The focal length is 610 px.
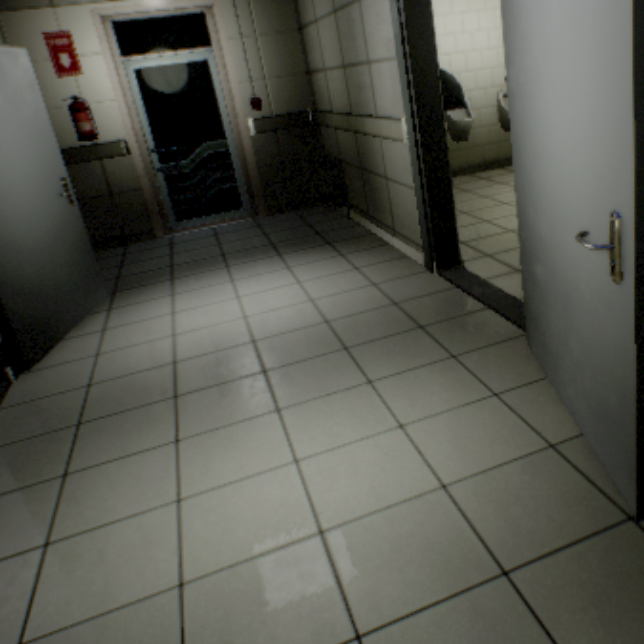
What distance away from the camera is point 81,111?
22.9ft

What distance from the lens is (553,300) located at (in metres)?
2.57

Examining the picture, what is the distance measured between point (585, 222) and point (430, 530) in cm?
123

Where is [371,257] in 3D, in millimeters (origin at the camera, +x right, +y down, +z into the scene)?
(477, -595, 5471)

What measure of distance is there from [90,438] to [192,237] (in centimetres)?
438

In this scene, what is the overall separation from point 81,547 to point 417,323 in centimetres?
220

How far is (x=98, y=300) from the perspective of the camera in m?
5.49

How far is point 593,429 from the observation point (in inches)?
90.1

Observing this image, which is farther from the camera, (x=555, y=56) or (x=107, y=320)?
(x=107, y=320)

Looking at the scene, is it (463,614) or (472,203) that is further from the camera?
(472,203)

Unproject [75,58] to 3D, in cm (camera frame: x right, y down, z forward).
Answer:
(-257, -286, 697)

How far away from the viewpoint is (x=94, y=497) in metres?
2.90

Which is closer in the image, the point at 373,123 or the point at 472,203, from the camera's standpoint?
the point at 373,123

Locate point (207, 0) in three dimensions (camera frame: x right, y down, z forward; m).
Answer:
(-1.23, -3.61, 6.99)

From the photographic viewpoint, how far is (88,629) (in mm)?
2200

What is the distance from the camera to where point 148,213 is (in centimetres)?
766

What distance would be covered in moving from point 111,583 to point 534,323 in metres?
2.13

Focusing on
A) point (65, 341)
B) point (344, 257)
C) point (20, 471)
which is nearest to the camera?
point (20, 471)

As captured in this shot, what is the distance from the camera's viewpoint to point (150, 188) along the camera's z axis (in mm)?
7554

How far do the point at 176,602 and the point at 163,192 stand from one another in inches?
246

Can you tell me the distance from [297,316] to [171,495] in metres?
1.91

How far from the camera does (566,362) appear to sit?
8.26 feet

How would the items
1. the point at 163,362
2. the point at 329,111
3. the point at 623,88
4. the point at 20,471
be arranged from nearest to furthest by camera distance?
1. the point at 623,88
2. the point at 20,471
3. the point at 163,362
4. the point at 329,111
